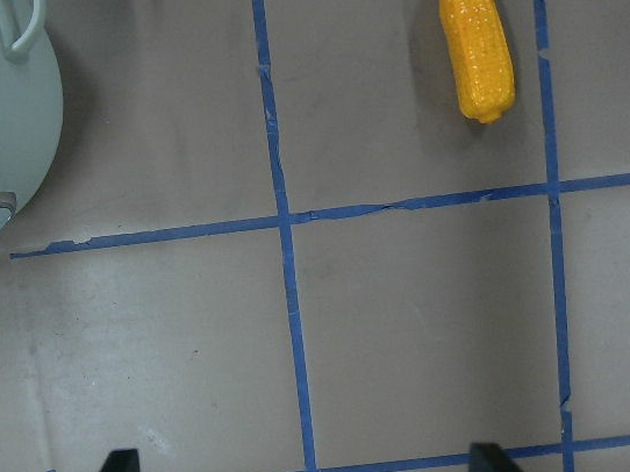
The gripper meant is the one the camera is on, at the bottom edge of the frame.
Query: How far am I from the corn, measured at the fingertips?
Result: ~389 millimeters.
